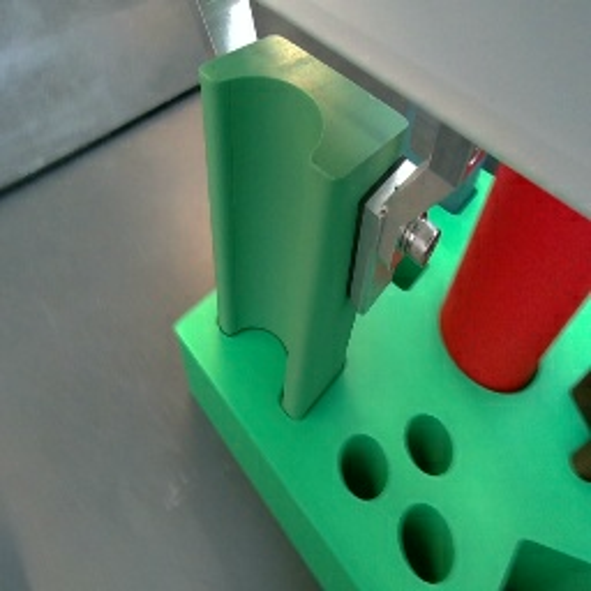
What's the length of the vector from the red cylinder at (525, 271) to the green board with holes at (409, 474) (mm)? Roughly 77 mm.
